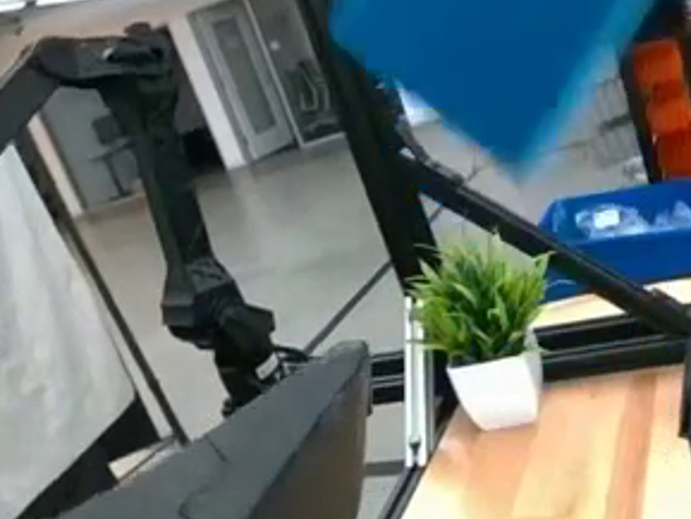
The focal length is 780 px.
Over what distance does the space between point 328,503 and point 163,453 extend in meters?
2.887

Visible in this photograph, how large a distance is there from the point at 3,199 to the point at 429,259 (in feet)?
7.028

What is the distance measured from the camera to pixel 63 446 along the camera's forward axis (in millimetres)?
2503

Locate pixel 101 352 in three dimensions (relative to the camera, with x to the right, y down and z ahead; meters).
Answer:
(-0.802, 0.311, 2.717)

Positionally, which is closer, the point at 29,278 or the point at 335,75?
the point at 335,75

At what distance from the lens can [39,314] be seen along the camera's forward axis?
2.520 meters

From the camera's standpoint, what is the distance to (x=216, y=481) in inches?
2.65

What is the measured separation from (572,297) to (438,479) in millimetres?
277

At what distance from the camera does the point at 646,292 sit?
2.042 ft

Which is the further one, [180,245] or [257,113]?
[257,113]

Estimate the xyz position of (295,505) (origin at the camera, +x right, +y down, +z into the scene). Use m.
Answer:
(-0.004, 0.023, 0.073)

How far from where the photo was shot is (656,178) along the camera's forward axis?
254.1cm

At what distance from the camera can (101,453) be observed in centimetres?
263.4

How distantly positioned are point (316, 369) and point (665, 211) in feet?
8.187

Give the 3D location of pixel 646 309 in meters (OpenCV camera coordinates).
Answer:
(0.254, 0.043, 0.623)

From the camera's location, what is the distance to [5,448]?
2.326 metres

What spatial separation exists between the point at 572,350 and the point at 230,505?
0.658 meters

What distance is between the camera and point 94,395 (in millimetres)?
2652

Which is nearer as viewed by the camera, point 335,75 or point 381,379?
point 335,75

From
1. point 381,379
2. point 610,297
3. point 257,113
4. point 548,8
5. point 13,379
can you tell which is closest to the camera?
point 548,8

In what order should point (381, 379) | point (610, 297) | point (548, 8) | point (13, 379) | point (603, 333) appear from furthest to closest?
point (13, 379) → point (381, 379) → point (603, 333) → point (610, 297) → point (548, 8)

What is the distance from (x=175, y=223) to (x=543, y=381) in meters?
0.395

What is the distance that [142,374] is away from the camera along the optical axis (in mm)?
2849
